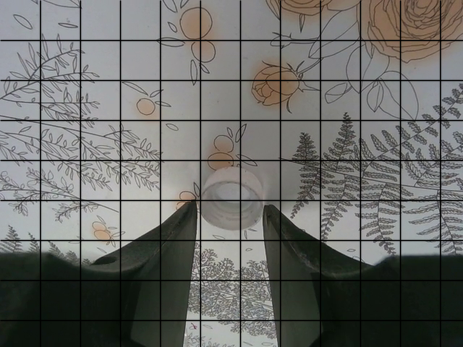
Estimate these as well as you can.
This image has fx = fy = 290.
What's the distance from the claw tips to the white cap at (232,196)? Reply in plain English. 0.009 metres away.
